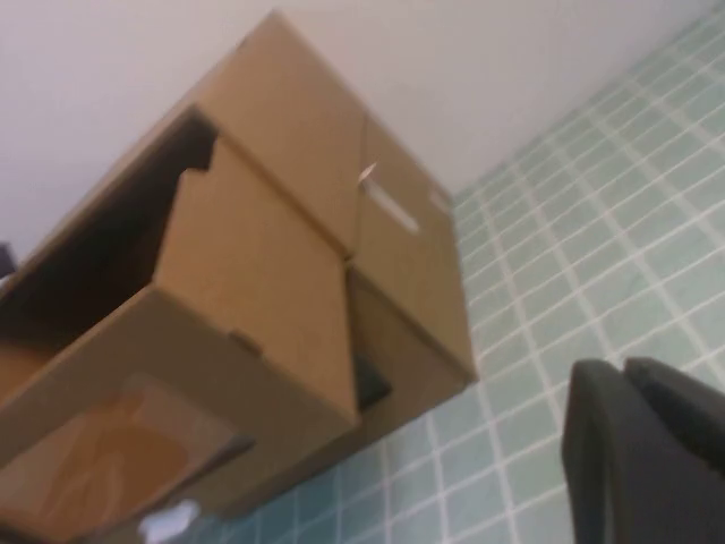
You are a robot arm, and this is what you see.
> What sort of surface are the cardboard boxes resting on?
They rest on a flat, pale green surface that looks tiled.
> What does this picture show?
It is a tilted, blurry view of brown cardboard boxes, one of them open, on a pale green surface with a grid of white lines, with a plain pale wall behind.
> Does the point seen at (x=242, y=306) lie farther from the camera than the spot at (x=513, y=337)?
No
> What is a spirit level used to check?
It checks whether a surface is exactly horizontal or vertical.
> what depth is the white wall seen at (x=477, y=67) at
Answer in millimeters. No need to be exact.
693 millimeters
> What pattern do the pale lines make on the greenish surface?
A grid of squares
